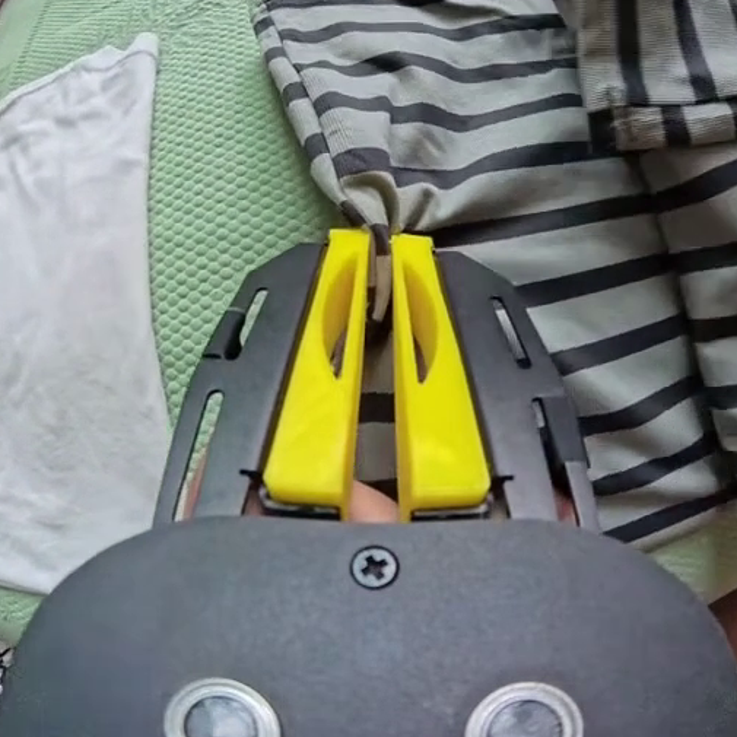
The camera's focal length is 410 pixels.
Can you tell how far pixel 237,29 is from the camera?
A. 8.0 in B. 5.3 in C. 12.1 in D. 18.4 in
A
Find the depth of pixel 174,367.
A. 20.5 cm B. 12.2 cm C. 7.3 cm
A
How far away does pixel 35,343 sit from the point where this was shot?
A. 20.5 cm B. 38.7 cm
A
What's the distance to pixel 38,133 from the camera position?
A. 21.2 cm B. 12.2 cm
A
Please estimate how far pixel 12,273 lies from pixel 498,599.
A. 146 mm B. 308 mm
B
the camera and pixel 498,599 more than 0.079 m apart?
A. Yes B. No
B
